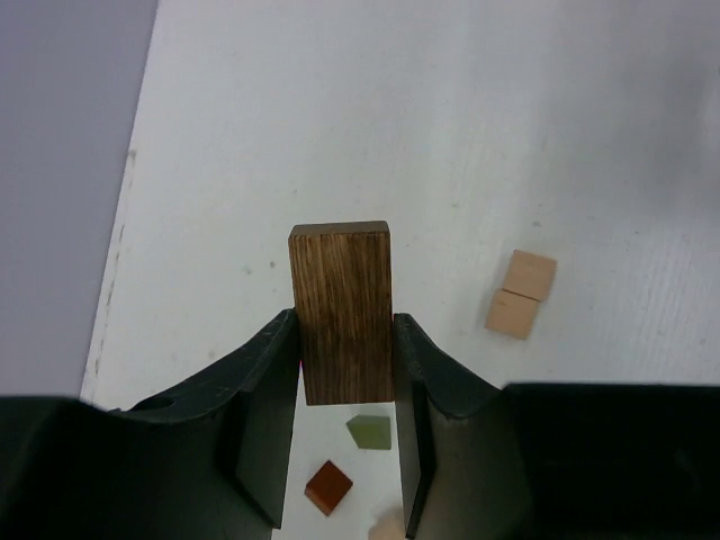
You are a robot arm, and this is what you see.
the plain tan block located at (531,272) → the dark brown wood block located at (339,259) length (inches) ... 8.6
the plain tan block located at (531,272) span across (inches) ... 1.2
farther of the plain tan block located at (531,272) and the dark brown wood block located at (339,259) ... plain tan block
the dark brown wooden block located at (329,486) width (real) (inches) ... 1.2
